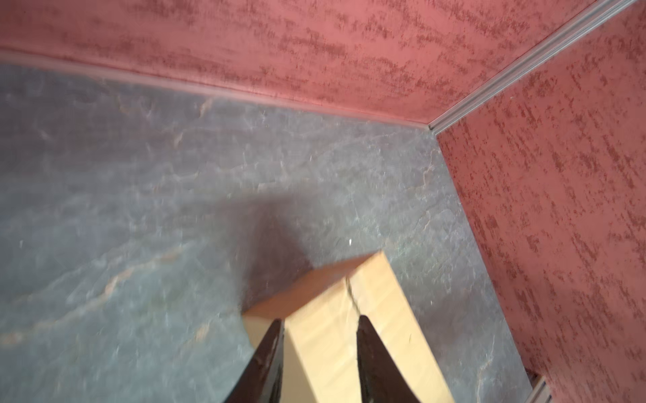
Which of the surface at (x=464, y=53) and the surface at (x=201, y=278) is at the greater distance from the camera? -> The surface at (x=464, y=53)
The surface at (x=379, y=349) is how far from the surface at (x=469, y=176)? -> 802 mm
Report the point-to-point distance between the surface at (x=201, y=278) and the surface at (x=464, y=53). -> 658 mm
How far away does the surface at (x=241, y=385) sit from the point where this was shot? -> 63 mm
